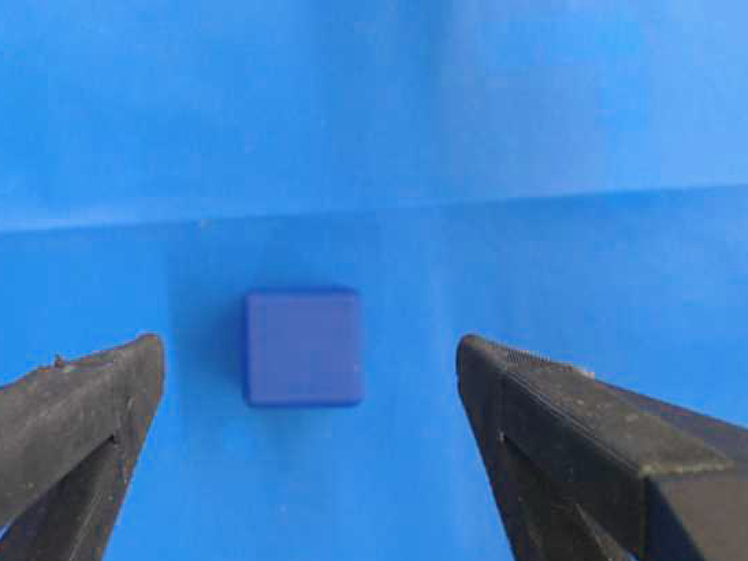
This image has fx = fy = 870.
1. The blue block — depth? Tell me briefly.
Somewhere near 0.291 metres.
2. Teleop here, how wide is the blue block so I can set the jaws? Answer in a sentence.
It's about 0.039 metres across.
